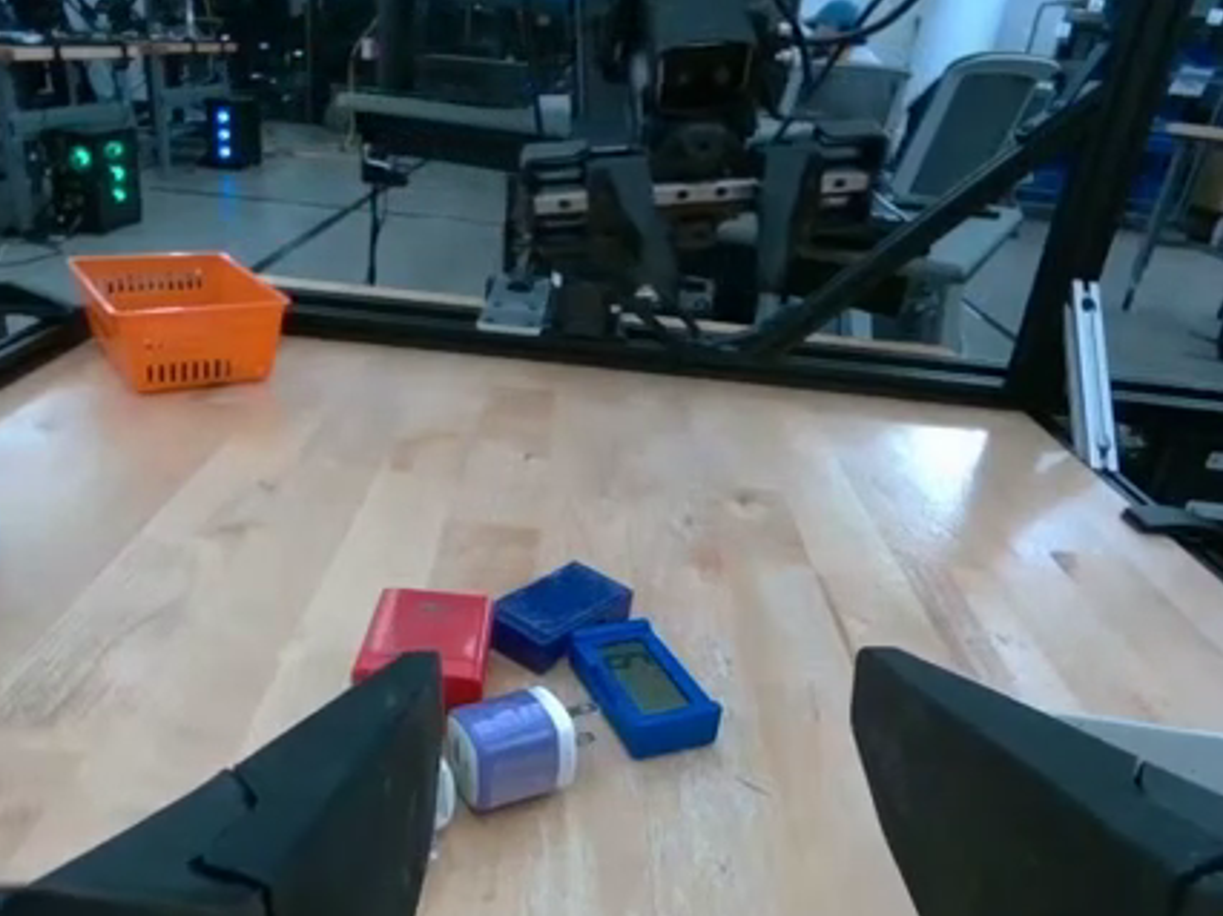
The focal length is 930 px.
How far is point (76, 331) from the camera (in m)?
0.67
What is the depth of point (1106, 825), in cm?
6.4
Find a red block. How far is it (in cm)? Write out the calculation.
Pixel: (426, 621)
Endpoints: (366, 639), (486, 654)
Span in pixels = √((486 − 366)² + (654 − 639)²) = 121 px
Real span ≈ 4.4 cm
Distance = focal length × real span ÷ span in pixels = 930 × 4.4 ÷ 121 = 33.8 cm
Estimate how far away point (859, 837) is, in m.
0.31
